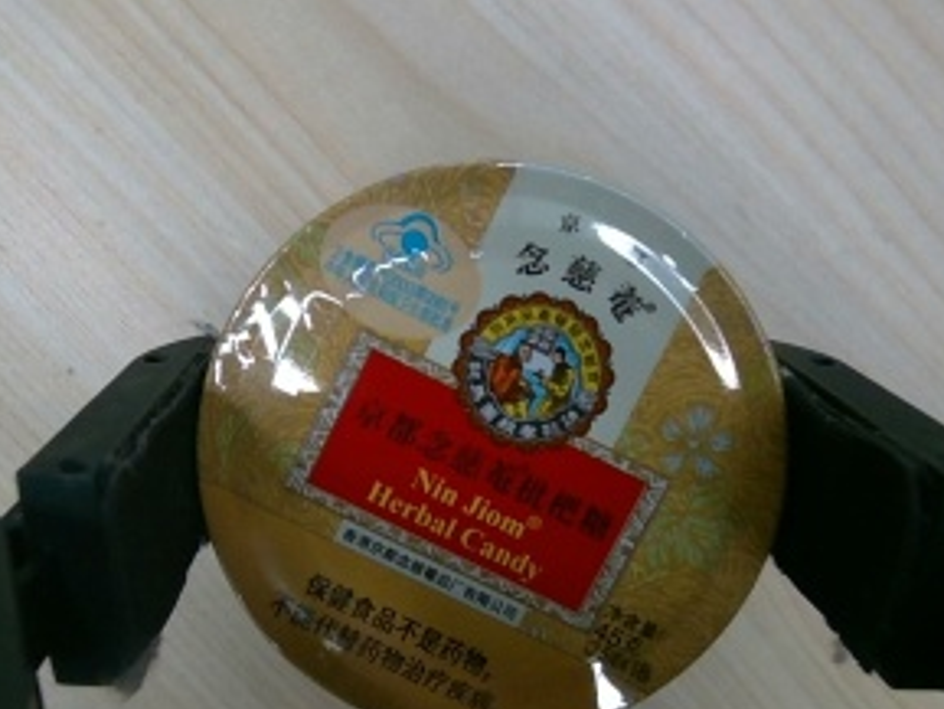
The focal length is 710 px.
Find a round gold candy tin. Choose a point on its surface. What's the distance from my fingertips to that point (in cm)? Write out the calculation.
Where the fingertips would meet: at (473, 377), depth ≈ 11.2 cm
Round gold candy tin: at (494, 449), depth ≈ 7.2 cm
Forward = object depth - fingertip depth = 7.2 - 11.2 = -4.0 cm
Right of the fingertips ≈ -0.1 cm
Down from the fingertips ≈ 0.5 cm
Distance = √(forward² + right² + down²) = √((-4.0)² + (-0.1)² + 0.5²) = 4.0 cm
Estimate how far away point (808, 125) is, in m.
0.138
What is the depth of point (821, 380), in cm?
7.9
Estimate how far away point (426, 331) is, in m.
0.071
